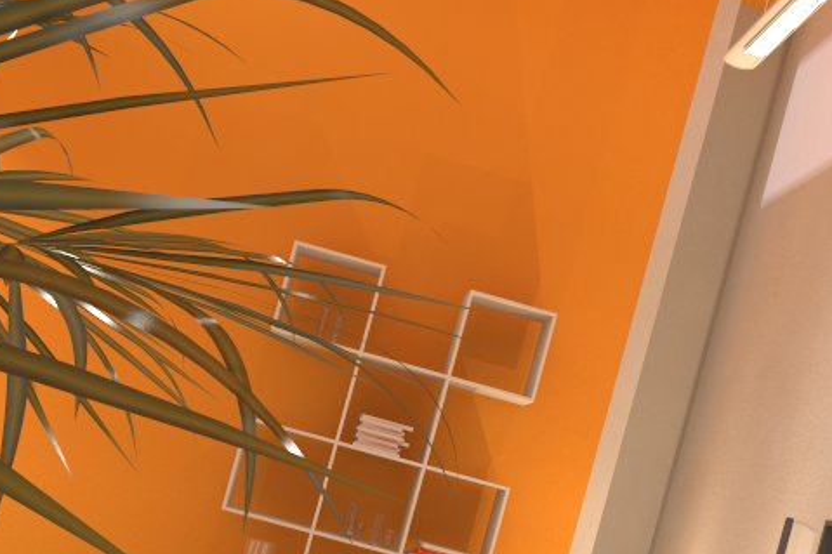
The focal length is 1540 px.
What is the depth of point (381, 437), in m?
6.80
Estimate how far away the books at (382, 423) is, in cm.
680.7
